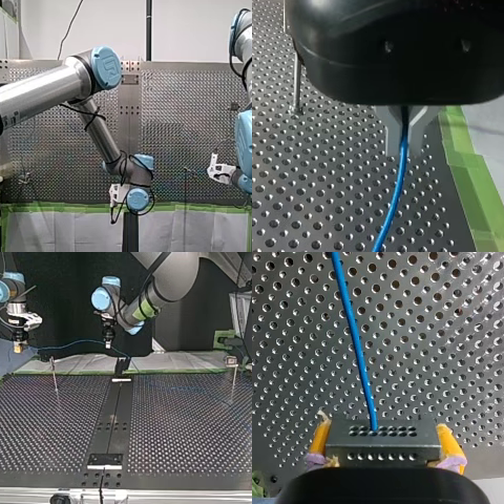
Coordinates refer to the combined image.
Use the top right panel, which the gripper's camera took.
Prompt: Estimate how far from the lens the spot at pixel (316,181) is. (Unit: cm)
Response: 37.7

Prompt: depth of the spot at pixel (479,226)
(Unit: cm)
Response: 36.9

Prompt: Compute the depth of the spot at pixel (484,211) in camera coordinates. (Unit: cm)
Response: 38.7

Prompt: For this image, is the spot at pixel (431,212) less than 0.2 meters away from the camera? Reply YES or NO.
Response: NO

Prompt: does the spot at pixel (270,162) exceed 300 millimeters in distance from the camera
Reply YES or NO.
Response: YES

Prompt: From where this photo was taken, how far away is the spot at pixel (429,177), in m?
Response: 0.412

